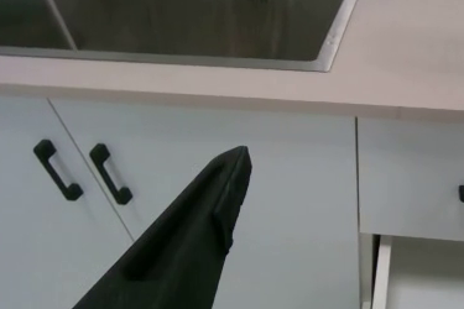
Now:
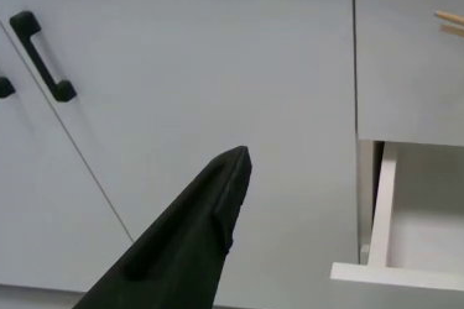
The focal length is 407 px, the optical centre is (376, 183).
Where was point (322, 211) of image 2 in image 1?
[330, 281]
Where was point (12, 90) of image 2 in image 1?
[81, 193]
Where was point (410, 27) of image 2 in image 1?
[401, 164]
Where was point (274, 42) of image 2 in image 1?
[294, 170]
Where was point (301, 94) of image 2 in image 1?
[315, 203]
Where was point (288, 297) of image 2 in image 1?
out of view
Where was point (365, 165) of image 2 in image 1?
[365, 249]
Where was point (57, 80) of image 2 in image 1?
[119, 188]
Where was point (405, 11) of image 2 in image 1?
[397, 155]
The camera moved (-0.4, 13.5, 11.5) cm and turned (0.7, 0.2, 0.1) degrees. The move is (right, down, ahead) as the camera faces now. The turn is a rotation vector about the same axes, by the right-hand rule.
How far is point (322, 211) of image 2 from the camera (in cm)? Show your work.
In image 1: (330, 281)
Lens distortion: small
Corrected for the turn = (330, 281) rotated by (-0.7, -0.2, -0.1) degrees = (329, 286)
Disparity in y = 286 − 211 = 75 px
Pixels from centre = 286 − 183 = 103 px
Depth = (focal length × move down − pixels from centre × move ahead) / disparity = (407 × 13.5 − 103 × 11.5) / 75 = (5494.5 − 1184.5) / 75 = 4310 / 75 = 57.5 cm
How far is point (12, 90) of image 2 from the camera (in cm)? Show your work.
In image 1: (81, 193)
Lens distortion: small
Corrected for the turn = (81, 193) rotated by (-0.7, -0.2, -0.1) degrees = (79, 199)
Disparity in y = 199 − 90 = 109 px
Pixels from centre = 199 − 183 = 16 px
Depth = (focal length × move down − pixels from centre × move ahead) / disparity = (407 × 13.5 − 16 × 11.5) / 109 = (5494.5 − 184) / 109 = 5310.5 / 109 = 48.7 cm
